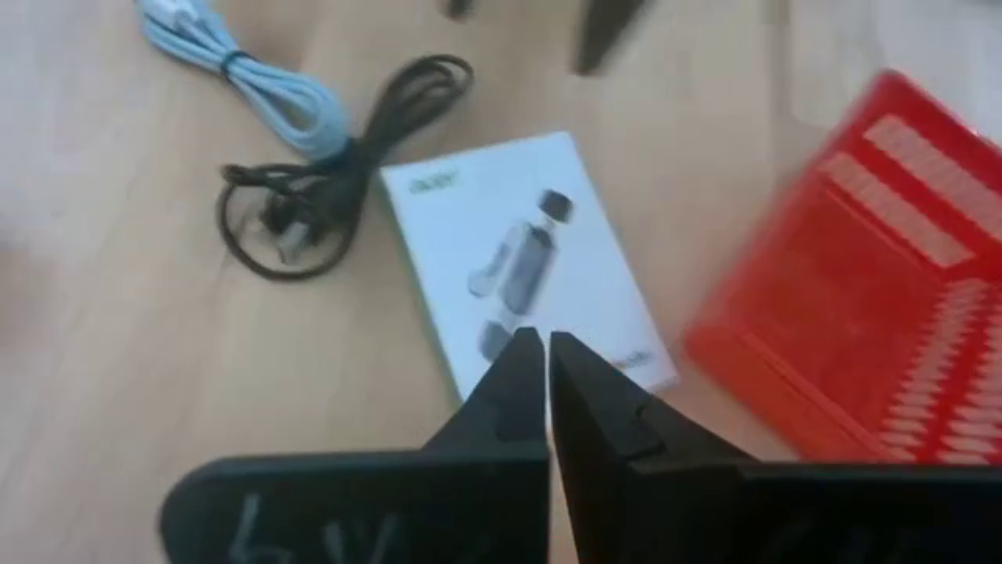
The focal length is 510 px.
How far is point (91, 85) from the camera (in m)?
0.208
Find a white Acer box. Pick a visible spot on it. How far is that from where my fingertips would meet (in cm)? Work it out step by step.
Where the fingertips would meet: pixel (548, 368), depth ≈ 10.9 cm
White Acer box: pixel (512, 248), depth ≈ 19.9 cm
Ahead = object depth - fingertip depth = 19.9 - 10.9 = 9.0 cm
Right of the fingertips ≈ -0.5 cm
Down from the fingertips ≈ -3.1 cm
Total distance = √(ahead² + right² + down²) = √(9.0² + (-0.5)² + (-3.1)²) = 9.5 cm
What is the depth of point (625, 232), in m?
0.234
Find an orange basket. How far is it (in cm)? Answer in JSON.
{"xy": [843, 331], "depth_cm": 23.9}
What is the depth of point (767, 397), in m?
0.191
